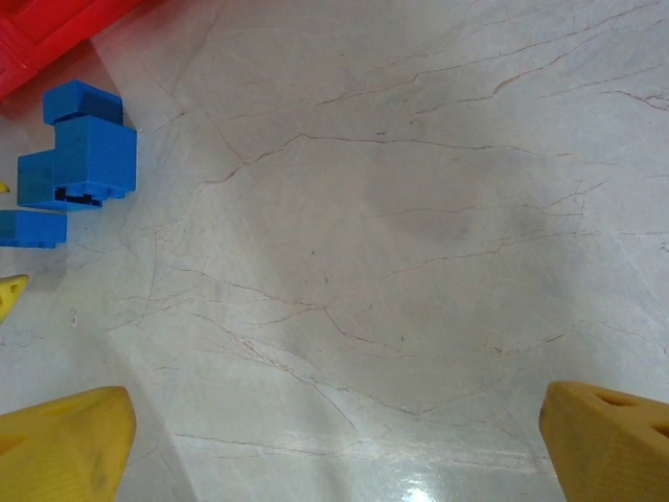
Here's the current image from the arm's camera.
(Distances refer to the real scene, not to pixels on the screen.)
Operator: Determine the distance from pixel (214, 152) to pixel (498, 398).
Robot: 18.6 centimeters
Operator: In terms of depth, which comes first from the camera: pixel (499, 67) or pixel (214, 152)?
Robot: pixel (499, 67)
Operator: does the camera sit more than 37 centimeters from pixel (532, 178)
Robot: no
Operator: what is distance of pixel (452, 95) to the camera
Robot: 17.3 centimeters
